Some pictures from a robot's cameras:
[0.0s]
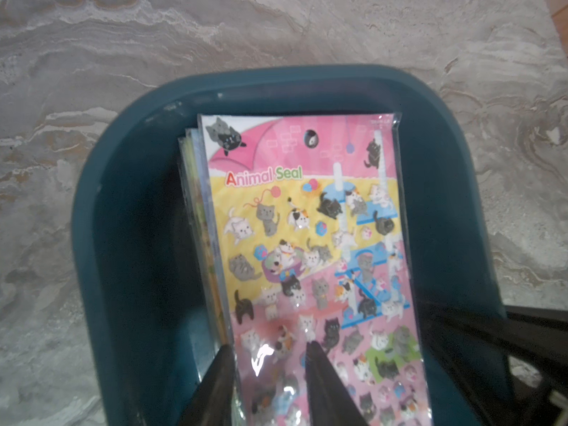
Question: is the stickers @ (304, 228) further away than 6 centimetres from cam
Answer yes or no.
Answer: yes

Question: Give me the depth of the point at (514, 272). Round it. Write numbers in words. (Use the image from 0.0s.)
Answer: twenty-four centimetres

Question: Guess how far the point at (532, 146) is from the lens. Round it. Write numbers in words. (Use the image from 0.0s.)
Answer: twenty-six centimetres

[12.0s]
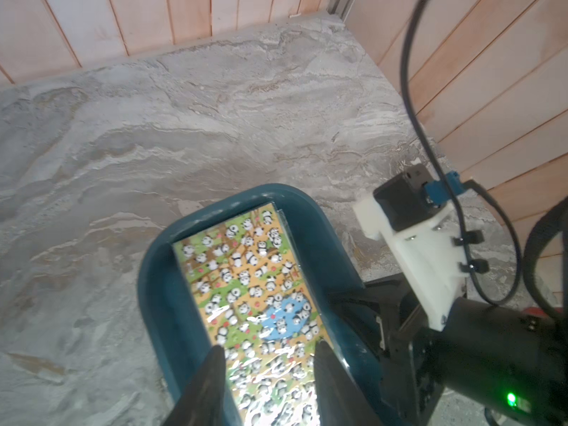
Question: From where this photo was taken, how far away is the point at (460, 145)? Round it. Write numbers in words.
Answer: forty-five centimetres

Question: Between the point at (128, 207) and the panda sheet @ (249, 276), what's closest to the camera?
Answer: the panda sheet @ (249, 276)

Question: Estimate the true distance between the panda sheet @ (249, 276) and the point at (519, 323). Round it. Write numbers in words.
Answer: eighteen centimetres

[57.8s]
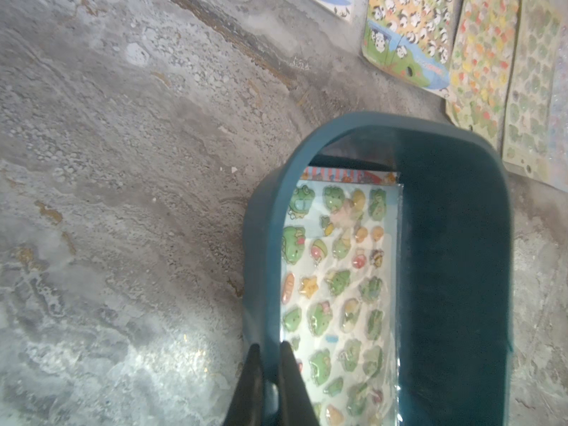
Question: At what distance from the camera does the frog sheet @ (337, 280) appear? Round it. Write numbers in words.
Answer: fourteen centimetres

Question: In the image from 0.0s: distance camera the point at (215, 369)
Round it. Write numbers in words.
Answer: eight centimetres

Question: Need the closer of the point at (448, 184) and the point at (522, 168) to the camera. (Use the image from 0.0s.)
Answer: the point at (448, 184)

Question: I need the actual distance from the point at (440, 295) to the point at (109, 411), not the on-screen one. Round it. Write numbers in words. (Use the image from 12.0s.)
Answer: twenty-eight centimetres

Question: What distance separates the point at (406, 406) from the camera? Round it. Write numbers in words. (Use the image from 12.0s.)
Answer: fifteen centimetres

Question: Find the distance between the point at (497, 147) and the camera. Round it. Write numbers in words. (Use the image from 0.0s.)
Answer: twenty-five centimetres

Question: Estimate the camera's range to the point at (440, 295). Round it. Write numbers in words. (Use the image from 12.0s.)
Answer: sixteen centimetres

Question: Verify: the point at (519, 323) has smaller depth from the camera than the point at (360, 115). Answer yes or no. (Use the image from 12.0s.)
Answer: yes

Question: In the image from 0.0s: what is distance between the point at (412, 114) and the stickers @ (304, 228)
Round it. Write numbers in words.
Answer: eight centimetres

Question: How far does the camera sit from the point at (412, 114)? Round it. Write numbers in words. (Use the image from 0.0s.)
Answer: twelve centimetres

